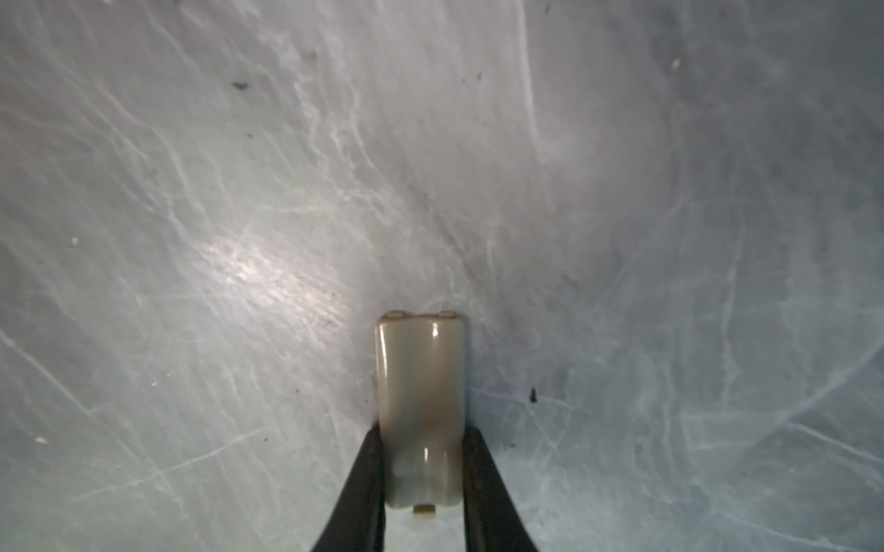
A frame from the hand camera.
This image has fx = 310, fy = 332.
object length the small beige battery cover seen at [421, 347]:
5.6 centimeters
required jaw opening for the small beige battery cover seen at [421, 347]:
2.4 centimeters
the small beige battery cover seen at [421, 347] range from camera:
8.2 centimeters
